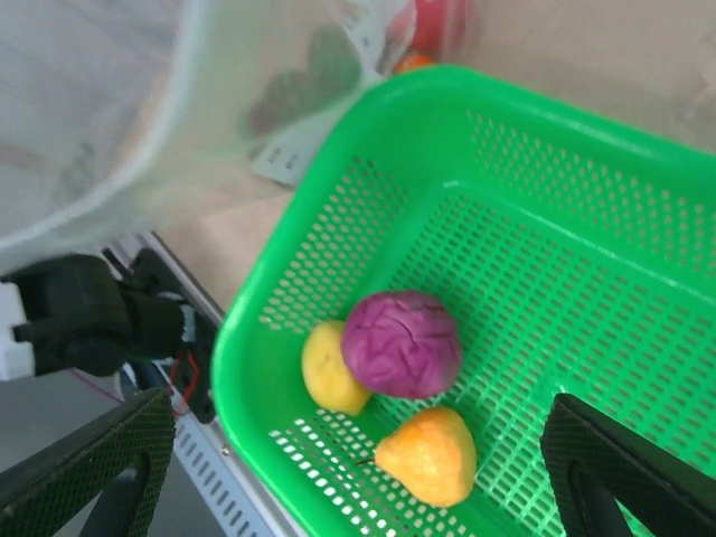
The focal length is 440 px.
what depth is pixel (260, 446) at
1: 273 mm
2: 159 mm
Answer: 1: 273 mm
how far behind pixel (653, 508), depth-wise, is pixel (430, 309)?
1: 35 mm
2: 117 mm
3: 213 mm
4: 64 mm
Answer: 3: 213 mm
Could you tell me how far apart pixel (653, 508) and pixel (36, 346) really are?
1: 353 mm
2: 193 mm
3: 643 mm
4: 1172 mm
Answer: 1: 353 mm
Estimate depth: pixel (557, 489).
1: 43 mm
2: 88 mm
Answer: 2: 88 mm
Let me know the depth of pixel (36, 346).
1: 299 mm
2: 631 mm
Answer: 1: 299 mm
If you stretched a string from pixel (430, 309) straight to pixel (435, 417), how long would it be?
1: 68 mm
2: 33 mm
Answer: 1: 68 mm
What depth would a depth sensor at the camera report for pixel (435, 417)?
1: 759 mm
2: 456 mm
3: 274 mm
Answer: 3: 274 mm
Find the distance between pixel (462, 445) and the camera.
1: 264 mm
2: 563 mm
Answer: 1: 264 mm
